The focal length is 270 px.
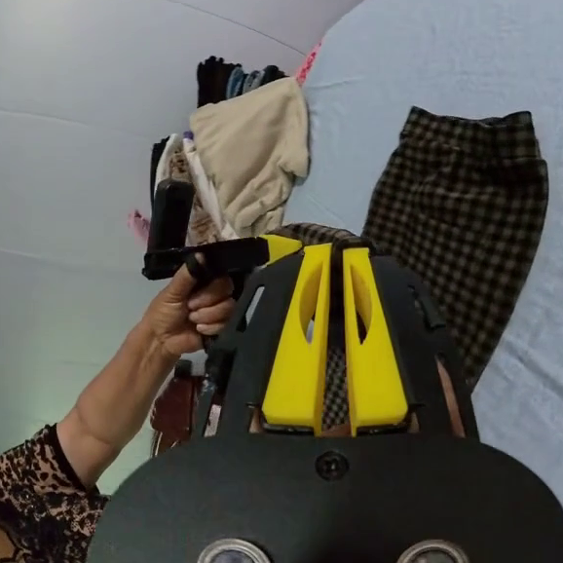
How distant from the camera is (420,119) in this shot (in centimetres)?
27.6

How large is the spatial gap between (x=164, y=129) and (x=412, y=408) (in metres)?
1.216

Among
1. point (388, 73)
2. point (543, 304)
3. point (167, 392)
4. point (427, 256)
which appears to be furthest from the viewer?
point (167, 392)

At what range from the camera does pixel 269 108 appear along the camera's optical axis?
0.651 metres

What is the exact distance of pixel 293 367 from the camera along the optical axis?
0.240 ft

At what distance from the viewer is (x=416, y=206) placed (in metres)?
0.297

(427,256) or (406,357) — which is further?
(427,256)

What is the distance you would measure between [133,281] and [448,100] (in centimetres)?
135.1

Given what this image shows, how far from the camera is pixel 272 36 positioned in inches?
34.37

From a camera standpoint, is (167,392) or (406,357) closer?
(406,357)

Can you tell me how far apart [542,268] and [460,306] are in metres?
0.097

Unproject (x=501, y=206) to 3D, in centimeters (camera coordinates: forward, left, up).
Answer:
(20.1, -21.4, 7.2)

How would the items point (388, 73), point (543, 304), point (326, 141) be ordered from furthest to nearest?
point (326, 141), point (388, 73), point (543, 304)

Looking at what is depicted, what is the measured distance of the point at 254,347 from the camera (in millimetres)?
81

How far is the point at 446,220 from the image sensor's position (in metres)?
0.259

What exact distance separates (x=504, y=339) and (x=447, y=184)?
0.184m

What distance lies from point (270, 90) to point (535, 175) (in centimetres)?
71.5

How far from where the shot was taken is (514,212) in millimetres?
188

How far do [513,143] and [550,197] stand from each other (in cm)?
6.9

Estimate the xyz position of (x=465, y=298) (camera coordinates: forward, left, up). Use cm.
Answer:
(24.1, -19.1, -2.1)

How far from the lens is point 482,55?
0.218 meters

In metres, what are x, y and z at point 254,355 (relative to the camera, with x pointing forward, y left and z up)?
(0.079, 0.008, -0.021)

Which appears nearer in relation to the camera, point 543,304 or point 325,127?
point 543,304
